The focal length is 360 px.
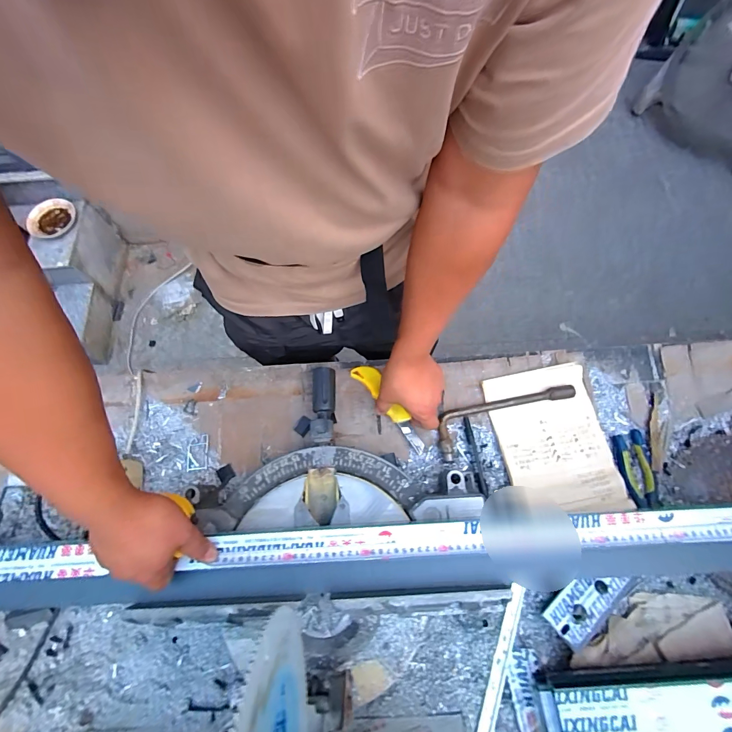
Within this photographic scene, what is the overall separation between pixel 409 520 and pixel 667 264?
1.659 m

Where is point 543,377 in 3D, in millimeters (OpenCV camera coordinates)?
(320, 20, 645)

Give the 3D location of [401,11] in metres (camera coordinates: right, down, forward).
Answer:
(0.017, -0.167, 0.168)

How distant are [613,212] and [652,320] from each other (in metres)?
0.563

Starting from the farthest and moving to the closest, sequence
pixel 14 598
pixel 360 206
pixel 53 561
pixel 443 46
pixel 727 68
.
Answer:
1. pixel 727 68
2. pixel 14 598
3. pixel 53 561
4. pixel 360 206
5. pixel 443 46

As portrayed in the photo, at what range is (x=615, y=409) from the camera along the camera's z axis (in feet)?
2.081

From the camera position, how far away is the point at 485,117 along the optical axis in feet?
0.787

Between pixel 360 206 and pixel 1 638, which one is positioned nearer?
pixel 360 206

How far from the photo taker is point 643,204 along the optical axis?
1.591 m

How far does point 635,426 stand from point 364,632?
0.553m

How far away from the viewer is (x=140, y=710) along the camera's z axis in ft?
1.634

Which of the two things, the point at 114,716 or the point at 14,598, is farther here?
the point at 14,598

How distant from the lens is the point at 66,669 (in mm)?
522

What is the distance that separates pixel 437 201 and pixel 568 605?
0.592m

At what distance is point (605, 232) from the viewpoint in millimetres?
1574

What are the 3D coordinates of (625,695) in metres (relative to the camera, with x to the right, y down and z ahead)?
(0.325, 0.413, 0.447)

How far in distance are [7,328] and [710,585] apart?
925mm

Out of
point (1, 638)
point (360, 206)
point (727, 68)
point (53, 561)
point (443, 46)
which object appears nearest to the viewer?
point (443, 46)

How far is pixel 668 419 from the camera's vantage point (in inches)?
24.47

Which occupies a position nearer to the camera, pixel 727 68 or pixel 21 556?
pixel 21 556

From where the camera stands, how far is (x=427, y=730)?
1.542 feet

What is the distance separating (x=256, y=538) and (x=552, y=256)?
158.2 cm

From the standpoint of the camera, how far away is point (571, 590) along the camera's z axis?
0.535 meters
